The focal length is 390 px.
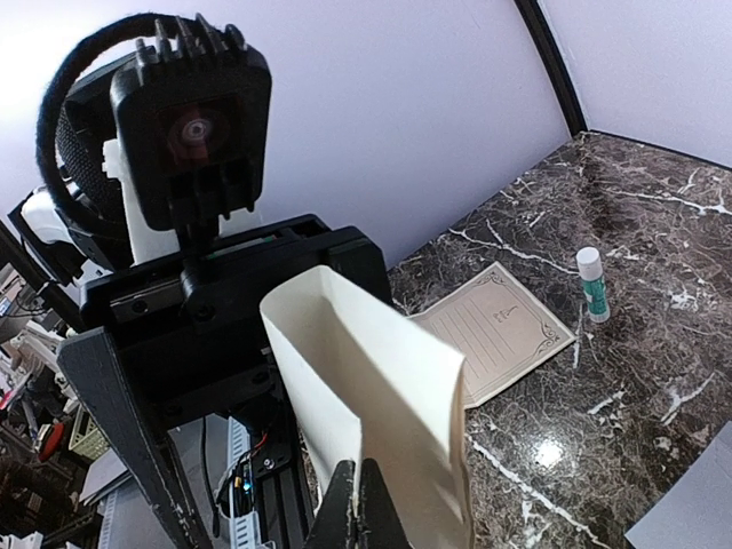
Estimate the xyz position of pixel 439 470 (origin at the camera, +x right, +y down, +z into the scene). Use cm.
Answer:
(2.2, 5.0, 9.1)

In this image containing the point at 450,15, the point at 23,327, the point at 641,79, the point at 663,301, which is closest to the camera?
the point at 663,301

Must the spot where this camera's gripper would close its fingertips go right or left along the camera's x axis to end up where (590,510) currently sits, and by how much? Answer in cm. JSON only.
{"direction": "right", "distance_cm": 18.9}

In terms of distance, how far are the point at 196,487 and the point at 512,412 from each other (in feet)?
1.542

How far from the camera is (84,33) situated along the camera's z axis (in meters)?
0.423

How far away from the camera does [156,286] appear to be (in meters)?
0.125

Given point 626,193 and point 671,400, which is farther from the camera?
point 626,193

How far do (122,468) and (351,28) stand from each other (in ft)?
2.865

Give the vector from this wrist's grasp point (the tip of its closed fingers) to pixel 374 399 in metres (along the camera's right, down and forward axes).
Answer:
(0.005, -0.015, 0.018)

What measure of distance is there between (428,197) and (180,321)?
1.967 ft

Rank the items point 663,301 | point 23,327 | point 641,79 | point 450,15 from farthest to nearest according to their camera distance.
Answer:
point 23,327 > point 450,15 > point 641,79 > point 663,301

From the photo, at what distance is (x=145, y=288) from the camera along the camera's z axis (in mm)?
125

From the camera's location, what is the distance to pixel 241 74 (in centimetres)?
8.0

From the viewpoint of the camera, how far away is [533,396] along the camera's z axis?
351 mm

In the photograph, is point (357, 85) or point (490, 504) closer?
point (490, 504)

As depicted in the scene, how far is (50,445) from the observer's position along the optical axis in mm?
1920

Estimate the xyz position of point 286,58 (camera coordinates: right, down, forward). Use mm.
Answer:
(-105, -329, 528)

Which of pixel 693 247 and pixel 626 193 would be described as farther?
pixel 626 193

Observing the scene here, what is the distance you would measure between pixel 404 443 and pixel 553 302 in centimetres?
38.6

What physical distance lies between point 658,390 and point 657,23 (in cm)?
48.7

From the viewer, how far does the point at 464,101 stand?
0.623 meters

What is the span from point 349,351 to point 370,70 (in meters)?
0.567

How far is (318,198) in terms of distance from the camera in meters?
0.633

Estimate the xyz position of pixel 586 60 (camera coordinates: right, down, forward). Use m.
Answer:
(0.414, -0.387, 0.547)

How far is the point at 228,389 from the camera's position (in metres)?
0.150

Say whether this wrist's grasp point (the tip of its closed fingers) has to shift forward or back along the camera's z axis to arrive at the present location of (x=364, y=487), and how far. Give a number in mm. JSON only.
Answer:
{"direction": "back", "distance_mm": 17}

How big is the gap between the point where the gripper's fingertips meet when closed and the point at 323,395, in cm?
2.5
